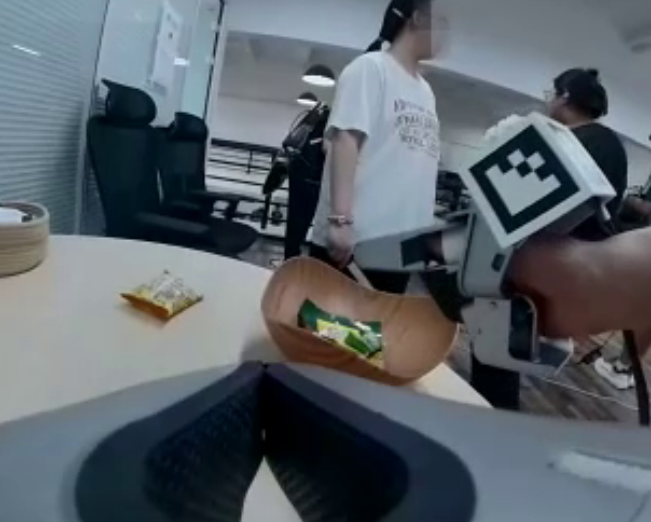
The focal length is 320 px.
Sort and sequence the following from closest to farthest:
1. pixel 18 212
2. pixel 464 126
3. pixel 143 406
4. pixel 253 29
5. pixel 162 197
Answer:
1. pixel 143 406
2. pixel 18 212
3. pixel 162 197
4. pixel 253 29
5. pixel 464 126

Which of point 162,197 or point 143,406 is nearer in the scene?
point 143,406

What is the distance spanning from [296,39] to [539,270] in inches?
137.52

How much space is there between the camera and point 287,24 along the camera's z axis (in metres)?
2.747

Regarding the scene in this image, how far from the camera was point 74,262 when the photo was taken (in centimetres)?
48.0

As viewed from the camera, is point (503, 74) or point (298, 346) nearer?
point (298, 346)

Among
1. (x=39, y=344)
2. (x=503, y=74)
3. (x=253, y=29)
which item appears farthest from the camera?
(x=503, y=74)

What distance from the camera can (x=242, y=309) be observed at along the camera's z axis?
49.6 centimetres

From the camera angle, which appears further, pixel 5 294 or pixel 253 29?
pixel 253 29

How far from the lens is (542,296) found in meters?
0.212

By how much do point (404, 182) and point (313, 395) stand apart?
3.451 feet

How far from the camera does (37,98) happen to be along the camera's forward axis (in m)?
0.648

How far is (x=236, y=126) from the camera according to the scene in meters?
3.471

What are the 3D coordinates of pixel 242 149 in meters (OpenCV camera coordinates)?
(-0.928, -1.268, 3.478)

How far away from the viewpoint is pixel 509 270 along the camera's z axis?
0.208 metres

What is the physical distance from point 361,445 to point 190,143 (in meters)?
2.136

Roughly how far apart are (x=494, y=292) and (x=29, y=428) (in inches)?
9.36

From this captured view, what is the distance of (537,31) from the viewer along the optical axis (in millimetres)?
2920

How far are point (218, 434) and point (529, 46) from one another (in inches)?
175.73

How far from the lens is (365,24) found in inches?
110.82

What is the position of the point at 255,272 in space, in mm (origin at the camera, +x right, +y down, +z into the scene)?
(-139, 26, 647)

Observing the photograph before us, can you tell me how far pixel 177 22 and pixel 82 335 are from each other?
204.1 centimetres

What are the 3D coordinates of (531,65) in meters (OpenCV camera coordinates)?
(2.449, -2.081, 3.123)
